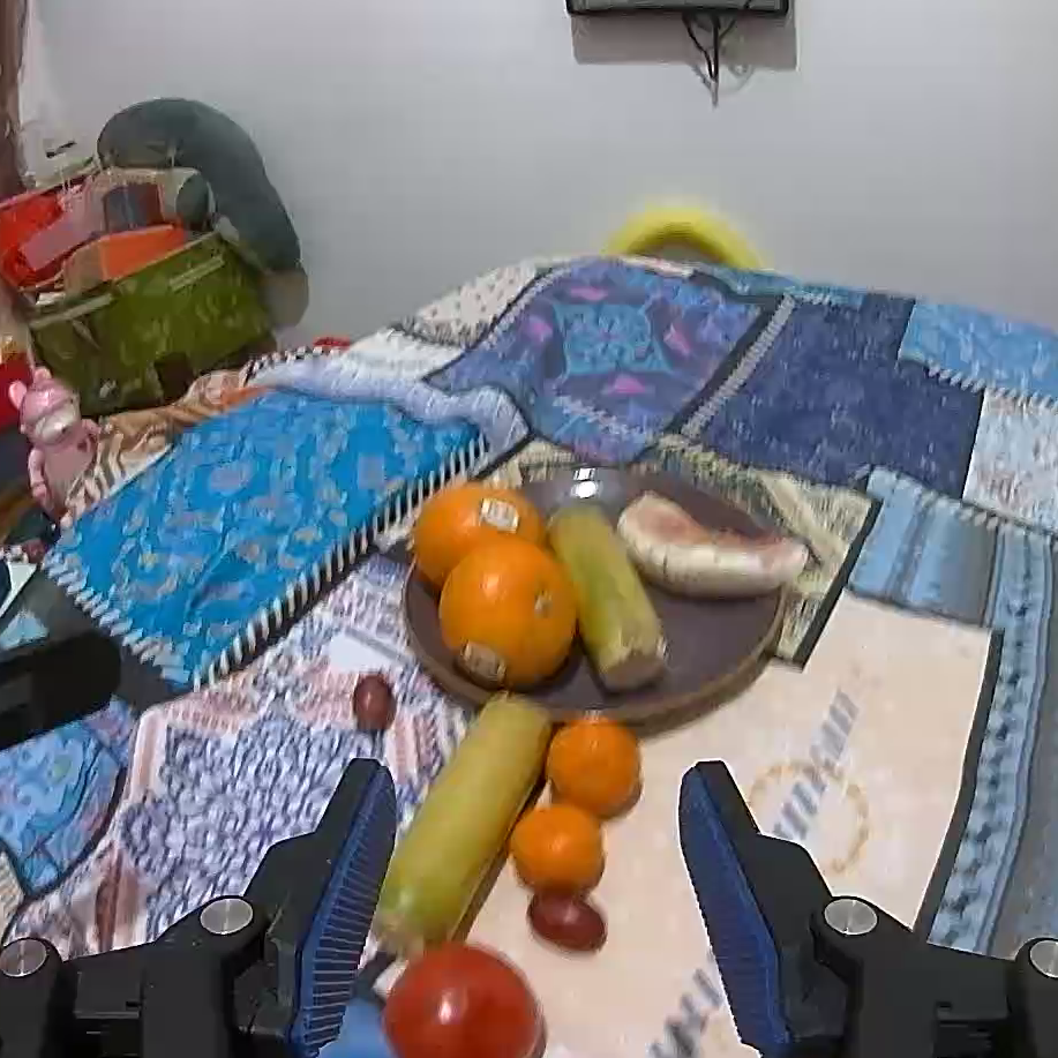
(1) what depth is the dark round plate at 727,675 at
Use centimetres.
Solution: 29.8 centimetres
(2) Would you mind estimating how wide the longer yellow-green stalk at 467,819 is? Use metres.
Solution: 0.036 metres
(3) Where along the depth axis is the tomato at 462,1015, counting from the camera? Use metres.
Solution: 0.183 metres
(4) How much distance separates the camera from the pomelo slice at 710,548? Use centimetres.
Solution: 34.4 centimetres
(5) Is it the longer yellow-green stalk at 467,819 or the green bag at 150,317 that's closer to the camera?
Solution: the longer yellow-green stalk
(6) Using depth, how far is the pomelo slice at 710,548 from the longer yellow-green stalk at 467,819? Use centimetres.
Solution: 18.0 centimetres
